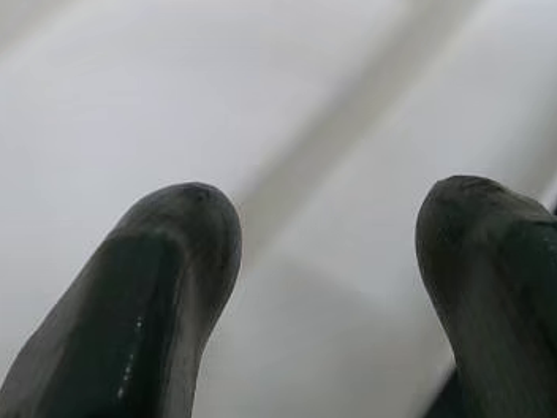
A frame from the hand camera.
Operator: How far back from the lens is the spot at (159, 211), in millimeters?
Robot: Looks like 83 millimeters.
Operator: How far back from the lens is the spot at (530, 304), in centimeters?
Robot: The depth is 6.7 centimeters.
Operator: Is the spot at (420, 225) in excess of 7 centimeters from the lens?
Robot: yep
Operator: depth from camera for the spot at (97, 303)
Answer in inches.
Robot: It's 2.6 inches away.
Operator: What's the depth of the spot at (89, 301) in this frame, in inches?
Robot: Depth: 2.6 inches.
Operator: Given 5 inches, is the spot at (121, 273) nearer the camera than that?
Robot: yep
